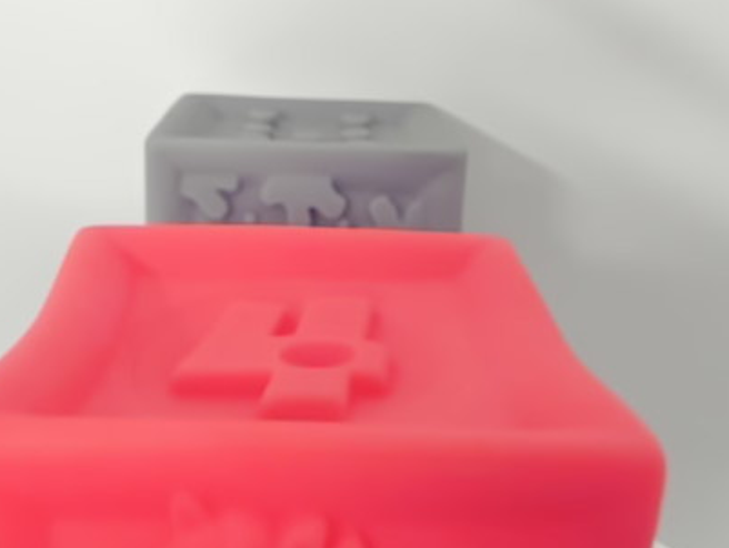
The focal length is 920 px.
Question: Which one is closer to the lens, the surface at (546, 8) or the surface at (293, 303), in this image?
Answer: the surface at (293, 303)

